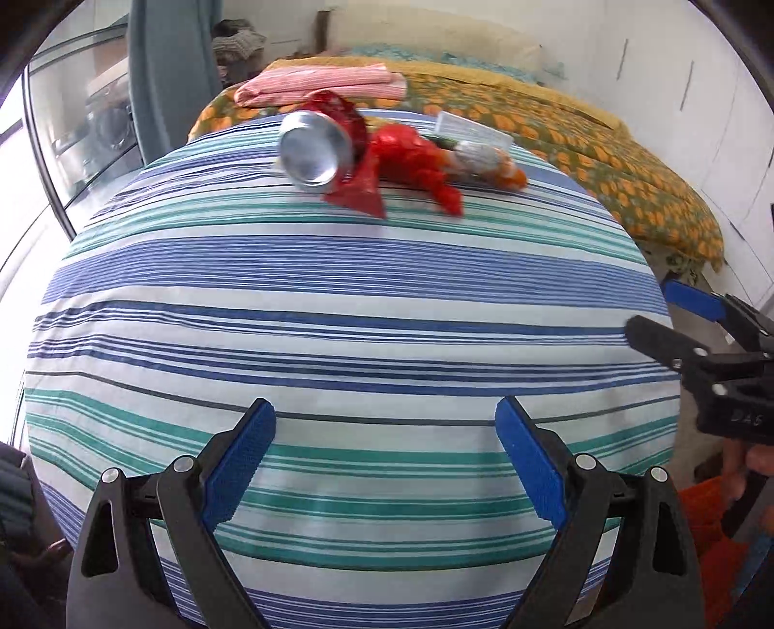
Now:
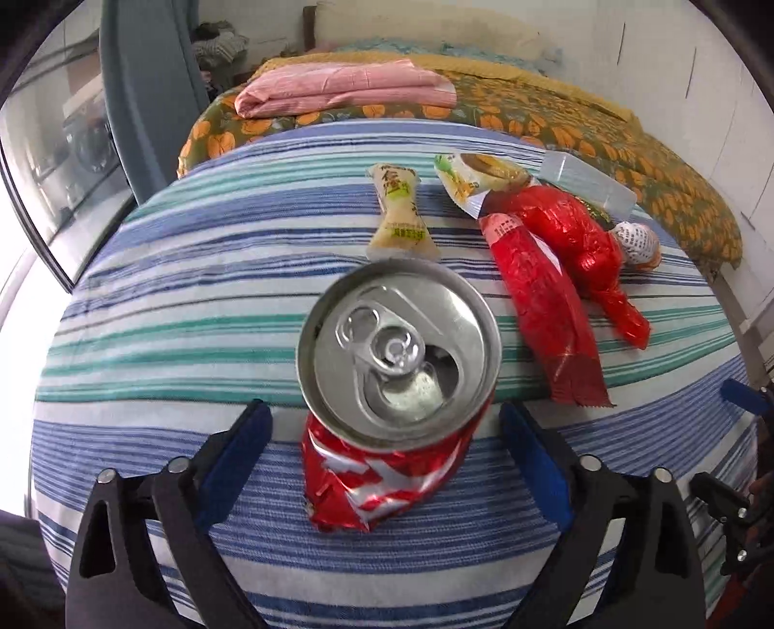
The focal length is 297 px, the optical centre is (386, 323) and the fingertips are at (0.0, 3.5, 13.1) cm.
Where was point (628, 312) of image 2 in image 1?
[445, 190]
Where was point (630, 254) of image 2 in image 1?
[467, 161]
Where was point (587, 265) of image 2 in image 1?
[405, 160]
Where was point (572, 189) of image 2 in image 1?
[441, 133]
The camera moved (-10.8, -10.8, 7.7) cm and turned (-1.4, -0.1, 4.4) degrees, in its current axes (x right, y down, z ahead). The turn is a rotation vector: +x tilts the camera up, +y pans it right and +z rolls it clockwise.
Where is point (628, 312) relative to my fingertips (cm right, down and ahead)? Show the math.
In image 1: (445, 190)
Lens distortion: too large to triangulate
Estimated depth: about 13.6 cm
Right of the camera: about 14.8 cm
Down from the camera: about -0.7 cm
Offset = (right, down, depth) - fingertips = (14.8, -0.7, 13.6) - (0.0, 3.5, 13.1) = (14.8, -4.2, 0.5) cm
Between the fingers? no
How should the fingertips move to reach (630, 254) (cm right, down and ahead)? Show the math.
In image 1: (467, 161)
Lens distortion: too large to triangulate
Estimated depth: about 15.0 cm
Right of the camera: about 17.1 cm
Down from the camera: about -4.9 cm
Offset = (right, down, depth) - fingertips = (17.1, -4.9, 15.0) - (0.0, 3.5, 13.1) = (17.1, -8.4, 1.9) cm
Between the fingers? no
